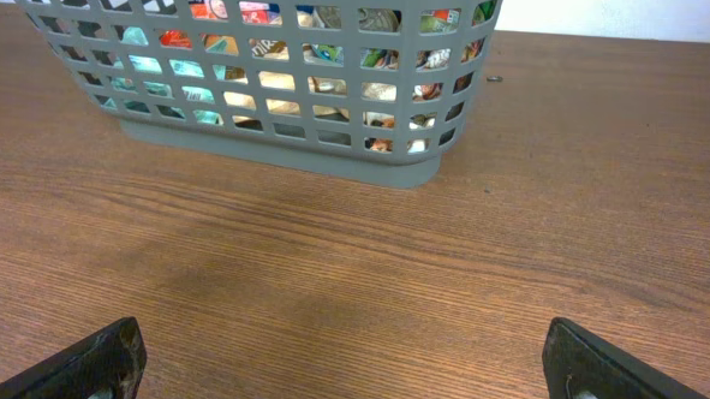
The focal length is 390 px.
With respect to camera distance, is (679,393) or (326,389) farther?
(326,389)

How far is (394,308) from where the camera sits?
0.820 ft

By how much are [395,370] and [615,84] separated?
1.334 feet

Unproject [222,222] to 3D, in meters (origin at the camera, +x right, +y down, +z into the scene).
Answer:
(-0.104, 0.018, 0.304)

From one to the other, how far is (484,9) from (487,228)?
15.1 cm

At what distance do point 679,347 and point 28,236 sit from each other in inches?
17.84

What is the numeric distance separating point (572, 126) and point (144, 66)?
387 mm

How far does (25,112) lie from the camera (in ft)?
1.40

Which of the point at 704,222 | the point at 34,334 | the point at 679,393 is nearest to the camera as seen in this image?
the point at 679,393

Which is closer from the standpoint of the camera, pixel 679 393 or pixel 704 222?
pixel 679 393

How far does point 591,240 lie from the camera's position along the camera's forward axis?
28.3cm

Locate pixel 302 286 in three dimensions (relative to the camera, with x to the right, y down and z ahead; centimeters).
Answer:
(-3.6, 5.9, 26.3)

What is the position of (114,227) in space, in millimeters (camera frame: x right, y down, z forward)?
(-191, 22, 304)

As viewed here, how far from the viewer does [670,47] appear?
49.1cm

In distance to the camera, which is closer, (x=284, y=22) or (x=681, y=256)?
(x=284, y=22)

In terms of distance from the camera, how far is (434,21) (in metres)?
0.22

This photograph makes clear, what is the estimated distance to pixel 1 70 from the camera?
503 mm

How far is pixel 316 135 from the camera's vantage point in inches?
11.72

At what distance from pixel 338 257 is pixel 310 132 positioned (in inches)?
3.83

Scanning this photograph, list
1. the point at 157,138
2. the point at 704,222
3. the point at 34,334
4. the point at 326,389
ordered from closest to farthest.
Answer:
the point at 326,389 → the point at 34,334 → the point at 704,222 → the point at 157,138

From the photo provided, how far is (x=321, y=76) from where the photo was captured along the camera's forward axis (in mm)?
252

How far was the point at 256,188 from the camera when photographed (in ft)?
1.09

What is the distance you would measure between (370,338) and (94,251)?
216mm
